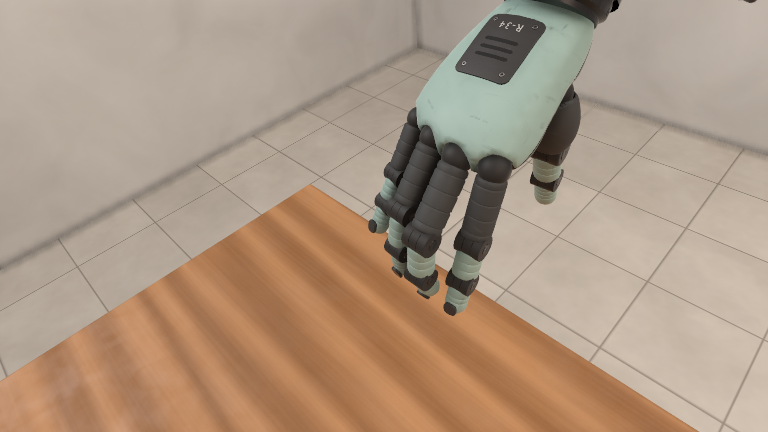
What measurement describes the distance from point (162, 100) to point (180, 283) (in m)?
1.53

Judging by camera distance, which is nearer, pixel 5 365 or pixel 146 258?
pixel 5 365

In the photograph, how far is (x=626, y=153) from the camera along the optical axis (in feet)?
6.16

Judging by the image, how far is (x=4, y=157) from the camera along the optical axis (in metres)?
1.56

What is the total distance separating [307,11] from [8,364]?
1.76 m

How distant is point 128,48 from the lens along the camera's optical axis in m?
1.69

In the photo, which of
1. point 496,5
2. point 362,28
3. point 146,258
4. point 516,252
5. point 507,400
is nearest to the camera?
point 507,400

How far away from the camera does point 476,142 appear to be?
0.762 ft

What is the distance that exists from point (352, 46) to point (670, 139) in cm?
154.6

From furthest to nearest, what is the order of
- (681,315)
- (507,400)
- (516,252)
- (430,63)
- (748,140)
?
(430,63), (748,140), (516,252), (681,315), (507,400)

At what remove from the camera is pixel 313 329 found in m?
0.50

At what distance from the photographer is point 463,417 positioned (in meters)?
0.42

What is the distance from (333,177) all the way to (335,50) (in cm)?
80.5

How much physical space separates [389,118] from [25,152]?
1.43 meters

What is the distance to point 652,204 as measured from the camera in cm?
165.4

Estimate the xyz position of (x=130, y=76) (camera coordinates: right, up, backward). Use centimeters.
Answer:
(-94.1, 51.8, -173.2)

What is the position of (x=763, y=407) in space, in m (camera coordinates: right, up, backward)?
(0.911, -0.460, -1.119)

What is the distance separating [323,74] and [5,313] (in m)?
1.64

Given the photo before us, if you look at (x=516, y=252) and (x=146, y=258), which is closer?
(x=516, y=252)

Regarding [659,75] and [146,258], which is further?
[659,75]

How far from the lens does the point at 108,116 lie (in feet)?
5.70

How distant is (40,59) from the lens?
4.975 feet

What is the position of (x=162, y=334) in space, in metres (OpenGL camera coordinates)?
(-0.245, -0.131, -0.516)
